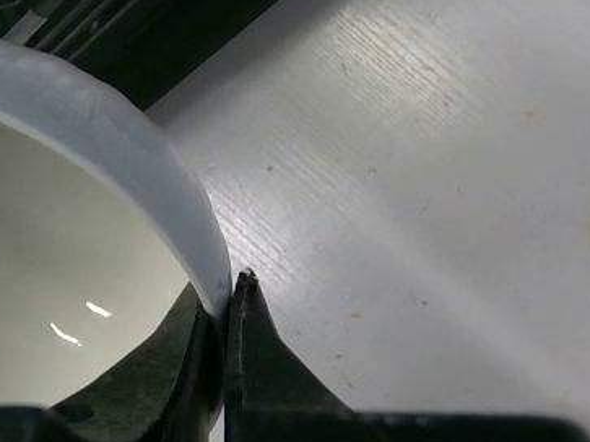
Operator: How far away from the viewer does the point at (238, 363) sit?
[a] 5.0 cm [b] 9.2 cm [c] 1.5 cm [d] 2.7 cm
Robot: b
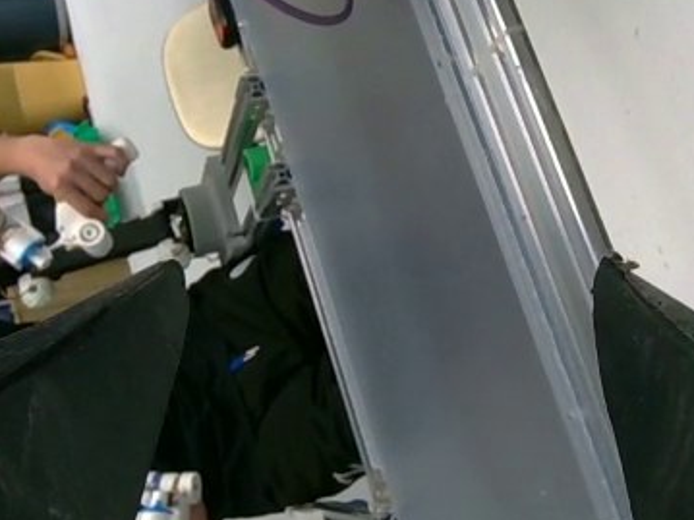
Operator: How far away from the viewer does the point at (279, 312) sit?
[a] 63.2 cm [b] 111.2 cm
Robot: b
